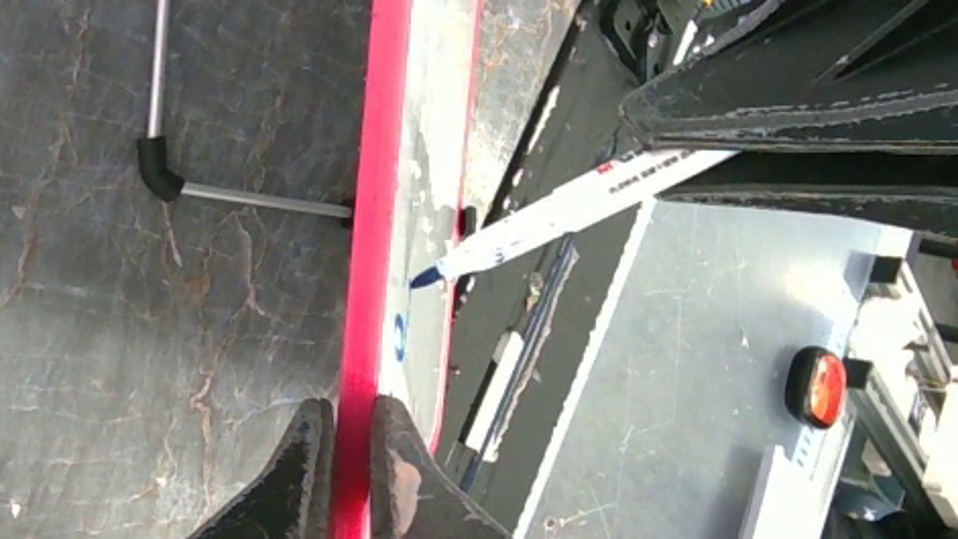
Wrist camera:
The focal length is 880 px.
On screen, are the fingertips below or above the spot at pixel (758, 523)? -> above
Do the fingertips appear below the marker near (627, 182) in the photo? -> yes
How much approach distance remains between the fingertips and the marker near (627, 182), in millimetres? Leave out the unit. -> 53
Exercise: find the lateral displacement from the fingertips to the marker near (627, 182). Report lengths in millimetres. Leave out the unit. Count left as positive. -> -56
